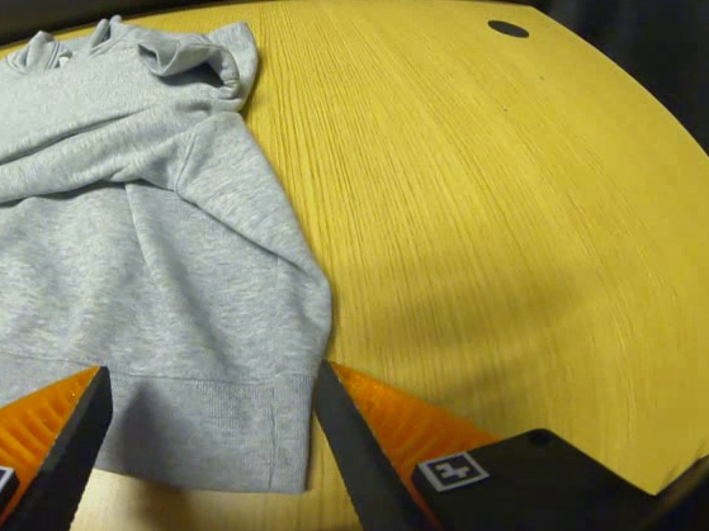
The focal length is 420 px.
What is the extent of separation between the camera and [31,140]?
18.6 cm

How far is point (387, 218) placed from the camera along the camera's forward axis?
0.216m

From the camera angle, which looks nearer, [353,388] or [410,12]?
[353,388]

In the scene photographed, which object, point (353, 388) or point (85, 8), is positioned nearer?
point (353, 388)

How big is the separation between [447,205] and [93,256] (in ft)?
0.642

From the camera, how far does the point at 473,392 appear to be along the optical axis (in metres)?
0.167

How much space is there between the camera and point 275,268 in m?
0.187

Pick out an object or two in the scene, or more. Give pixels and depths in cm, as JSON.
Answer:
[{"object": "garment", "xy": [71, 246], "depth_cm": 18.4}, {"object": "cuff", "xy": [211, 62], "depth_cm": 23.5}, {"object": "table", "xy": [515, 221], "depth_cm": 22.5}]

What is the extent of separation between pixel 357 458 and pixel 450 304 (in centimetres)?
10.0

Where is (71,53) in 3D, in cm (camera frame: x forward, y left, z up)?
(30.9, 29.5, 26.4)

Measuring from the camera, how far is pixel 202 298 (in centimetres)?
17.6

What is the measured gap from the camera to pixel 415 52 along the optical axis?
0.339m

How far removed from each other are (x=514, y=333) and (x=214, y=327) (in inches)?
5.46

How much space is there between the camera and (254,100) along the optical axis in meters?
0.274

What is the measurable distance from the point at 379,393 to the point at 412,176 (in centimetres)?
14.9

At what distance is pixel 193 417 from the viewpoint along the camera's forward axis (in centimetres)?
14.5

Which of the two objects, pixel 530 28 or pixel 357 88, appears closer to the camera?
pixel 357 88

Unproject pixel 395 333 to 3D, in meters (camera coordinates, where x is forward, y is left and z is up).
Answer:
(0.179, -0.019, -0.034)
